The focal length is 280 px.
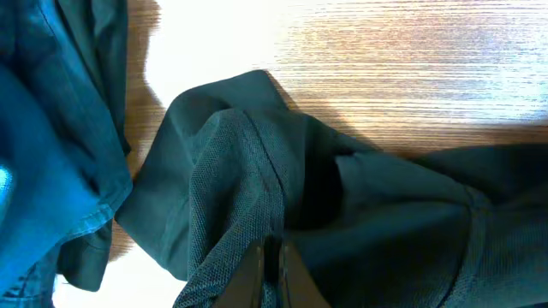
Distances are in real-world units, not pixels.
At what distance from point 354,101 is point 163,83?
0.472 ft

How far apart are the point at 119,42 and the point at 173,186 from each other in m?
0.11

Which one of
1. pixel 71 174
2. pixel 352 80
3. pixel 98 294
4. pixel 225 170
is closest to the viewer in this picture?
pixel 225 170

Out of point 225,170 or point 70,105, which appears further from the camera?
point 70,105

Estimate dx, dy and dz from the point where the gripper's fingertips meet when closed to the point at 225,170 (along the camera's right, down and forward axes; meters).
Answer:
(-0.025, -0.025, 0.052)

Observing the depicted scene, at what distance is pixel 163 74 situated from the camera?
0.21 m

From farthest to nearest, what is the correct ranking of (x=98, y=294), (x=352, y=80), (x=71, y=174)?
(x=98, y=294)
(x=352, y=80)
(x=71, y=174)

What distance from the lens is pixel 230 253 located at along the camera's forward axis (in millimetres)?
102

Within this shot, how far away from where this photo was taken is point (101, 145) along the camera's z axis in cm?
19.1

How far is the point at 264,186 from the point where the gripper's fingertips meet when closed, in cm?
5.1

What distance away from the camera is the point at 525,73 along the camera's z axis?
0.599 ft

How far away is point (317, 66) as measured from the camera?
0.20 m

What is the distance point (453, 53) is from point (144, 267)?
0.31 m

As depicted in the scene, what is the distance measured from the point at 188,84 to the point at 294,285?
0.602 ft

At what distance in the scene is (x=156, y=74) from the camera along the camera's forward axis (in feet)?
0.69

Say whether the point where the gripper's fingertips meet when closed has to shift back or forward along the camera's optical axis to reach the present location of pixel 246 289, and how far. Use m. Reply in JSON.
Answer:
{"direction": "back", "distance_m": 0.033}

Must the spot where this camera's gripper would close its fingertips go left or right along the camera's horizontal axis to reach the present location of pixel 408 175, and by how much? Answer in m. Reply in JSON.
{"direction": "right", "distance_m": 0.092}

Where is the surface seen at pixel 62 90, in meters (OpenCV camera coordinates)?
(-0.134, -0.041, 0.174)

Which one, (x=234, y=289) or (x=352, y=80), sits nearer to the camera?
(x=234, y=289)

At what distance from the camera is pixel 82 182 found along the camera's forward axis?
0.571 ft

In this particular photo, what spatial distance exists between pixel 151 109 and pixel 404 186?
0.20 metres

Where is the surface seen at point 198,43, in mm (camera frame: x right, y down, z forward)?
(-56, -81, 202)

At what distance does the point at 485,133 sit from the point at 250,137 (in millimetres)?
169

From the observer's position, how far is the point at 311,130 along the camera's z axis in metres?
0.20

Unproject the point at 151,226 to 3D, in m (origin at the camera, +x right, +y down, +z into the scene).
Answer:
(-0.099, 0.058, 0.224)

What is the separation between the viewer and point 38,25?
16.7 centimetres

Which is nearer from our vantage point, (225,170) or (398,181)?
(225,170)
